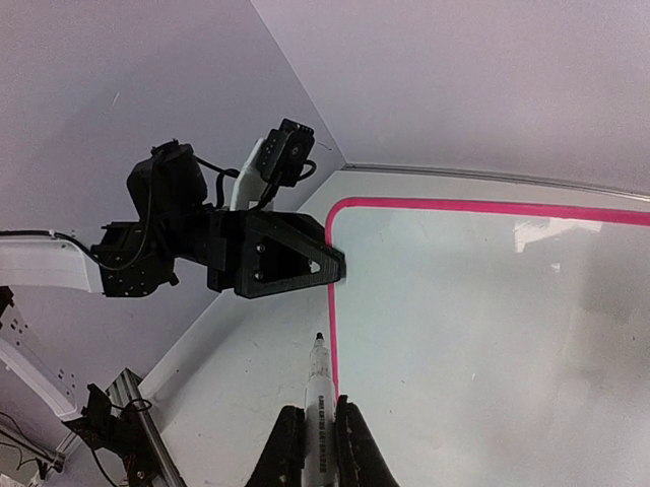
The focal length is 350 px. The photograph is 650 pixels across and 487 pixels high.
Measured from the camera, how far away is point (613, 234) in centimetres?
12.0

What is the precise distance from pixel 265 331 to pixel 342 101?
536 mm

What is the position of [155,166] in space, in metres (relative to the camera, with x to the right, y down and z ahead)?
(-0.143, -0.069, 0.284)

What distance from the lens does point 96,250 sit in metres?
0.307

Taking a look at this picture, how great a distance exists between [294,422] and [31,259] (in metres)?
0.356

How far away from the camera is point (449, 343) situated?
0.644ft

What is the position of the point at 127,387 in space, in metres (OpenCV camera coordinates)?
(-0.401, 0.302, 0.626)

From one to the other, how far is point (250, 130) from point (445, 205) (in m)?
0.663

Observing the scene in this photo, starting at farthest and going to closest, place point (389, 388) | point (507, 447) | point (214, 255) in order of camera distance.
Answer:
point (214, 255) → point (389, 388) → point (507, 447)

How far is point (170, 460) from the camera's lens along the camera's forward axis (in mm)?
465

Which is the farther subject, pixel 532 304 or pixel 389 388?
pixel 389 388

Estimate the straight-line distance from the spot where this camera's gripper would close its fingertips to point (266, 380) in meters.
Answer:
0.446

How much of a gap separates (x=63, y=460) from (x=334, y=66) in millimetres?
1102

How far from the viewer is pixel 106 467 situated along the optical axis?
0.493m

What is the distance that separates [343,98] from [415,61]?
23.7cm

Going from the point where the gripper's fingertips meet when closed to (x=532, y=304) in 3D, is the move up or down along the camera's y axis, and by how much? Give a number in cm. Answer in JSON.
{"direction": "up", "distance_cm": 2.0}

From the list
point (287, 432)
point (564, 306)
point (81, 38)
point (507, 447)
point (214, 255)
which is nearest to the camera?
point (287, 432)

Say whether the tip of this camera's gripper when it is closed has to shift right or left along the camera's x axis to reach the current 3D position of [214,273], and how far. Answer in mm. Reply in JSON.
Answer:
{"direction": "left", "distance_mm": 84}

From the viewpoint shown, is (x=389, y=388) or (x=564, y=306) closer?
(x=564, y=306)

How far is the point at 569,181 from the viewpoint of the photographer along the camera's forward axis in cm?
48.5

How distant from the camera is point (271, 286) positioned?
265 mm

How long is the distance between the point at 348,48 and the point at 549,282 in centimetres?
63.6

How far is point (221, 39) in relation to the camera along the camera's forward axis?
664mm

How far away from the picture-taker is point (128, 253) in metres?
0.311

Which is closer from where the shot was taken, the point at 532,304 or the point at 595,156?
the point at 532,304

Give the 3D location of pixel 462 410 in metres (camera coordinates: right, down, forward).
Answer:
(0.093, 0.106, 0.194)

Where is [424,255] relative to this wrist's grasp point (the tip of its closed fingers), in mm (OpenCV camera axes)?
(61, -45, 106)
